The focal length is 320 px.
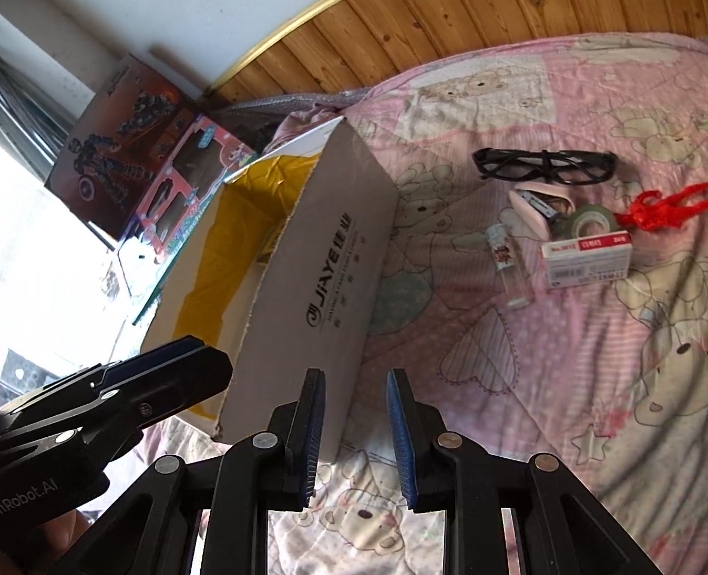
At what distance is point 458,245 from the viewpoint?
0.29 meters

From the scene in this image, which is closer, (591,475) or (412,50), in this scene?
(591,475)

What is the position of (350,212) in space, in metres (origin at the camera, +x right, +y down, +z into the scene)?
(-0.003, -0.069, 0.290)

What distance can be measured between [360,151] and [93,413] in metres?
0.31

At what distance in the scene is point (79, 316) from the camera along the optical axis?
3.95m

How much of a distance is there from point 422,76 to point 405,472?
0.62 meters

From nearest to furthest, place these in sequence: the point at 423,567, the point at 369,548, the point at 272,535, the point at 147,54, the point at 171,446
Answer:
the point at 423,567
the point at 369,548
the point at 272,535
the point at 171,446
the point at 147,54

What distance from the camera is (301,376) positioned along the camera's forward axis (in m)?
0.23

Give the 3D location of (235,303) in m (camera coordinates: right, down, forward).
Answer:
(-0.167, 0.022, 0.437)

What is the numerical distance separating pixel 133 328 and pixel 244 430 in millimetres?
646

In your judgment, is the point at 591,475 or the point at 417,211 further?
the point at 417,211

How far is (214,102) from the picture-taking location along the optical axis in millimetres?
740

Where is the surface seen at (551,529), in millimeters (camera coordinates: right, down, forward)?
(40, 48, 42)

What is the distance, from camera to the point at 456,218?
0.31 m

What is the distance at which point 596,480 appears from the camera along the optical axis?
13.0 centimetres

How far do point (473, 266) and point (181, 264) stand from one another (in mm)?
343

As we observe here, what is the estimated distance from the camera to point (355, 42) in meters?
0.50

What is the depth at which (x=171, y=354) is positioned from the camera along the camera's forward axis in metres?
0.14

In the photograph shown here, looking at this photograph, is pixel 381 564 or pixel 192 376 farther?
pixel 381 564

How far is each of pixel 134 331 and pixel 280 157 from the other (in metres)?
0.56

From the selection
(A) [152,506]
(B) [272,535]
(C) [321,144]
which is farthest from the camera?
(C) [321,144]

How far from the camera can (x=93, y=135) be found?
1.941 ft

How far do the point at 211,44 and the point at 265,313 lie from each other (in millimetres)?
753
